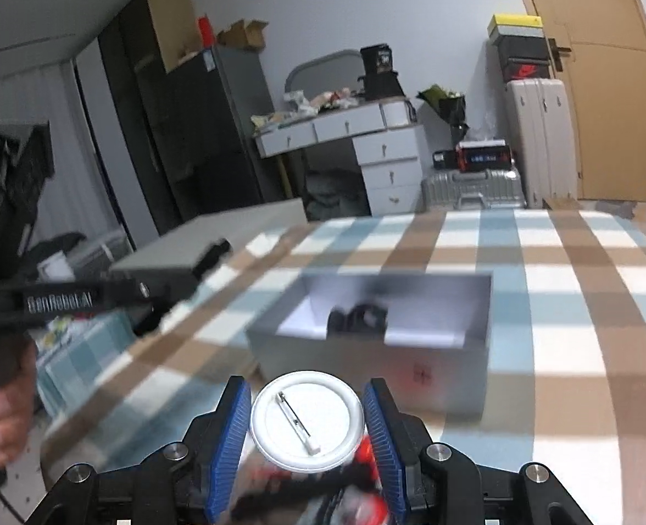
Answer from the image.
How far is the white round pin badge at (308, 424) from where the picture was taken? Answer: about 11.3 cm
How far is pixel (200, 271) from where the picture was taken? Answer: about 22.3 cm
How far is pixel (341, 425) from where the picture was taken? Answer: about 11.3 cm
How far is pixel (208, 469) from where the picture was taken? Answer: about 6.5 cm
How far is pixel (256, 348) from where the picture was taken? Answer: about 26.3 cm
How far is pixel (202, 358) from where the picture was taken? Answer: about 35.1 cm
